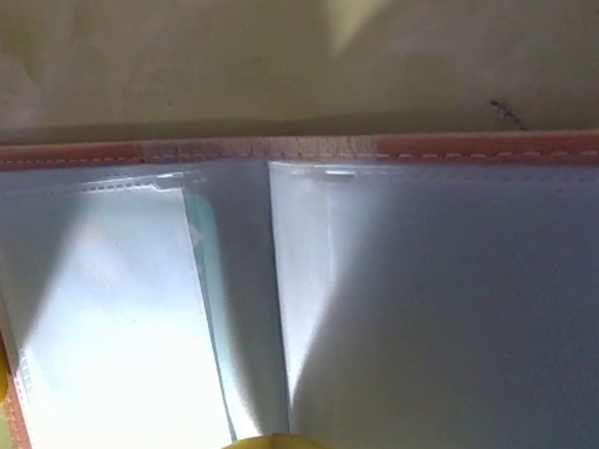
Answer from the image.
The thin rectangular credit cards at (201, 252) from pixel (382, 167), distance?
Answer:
around 34mm
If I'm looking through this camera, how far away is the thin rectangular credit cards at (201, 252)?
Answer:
around 90mm
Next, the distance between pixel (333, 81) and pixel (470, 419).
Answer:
around 54mm
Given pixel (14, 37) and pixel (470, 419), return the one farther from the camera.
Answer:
pixel (14, 37)
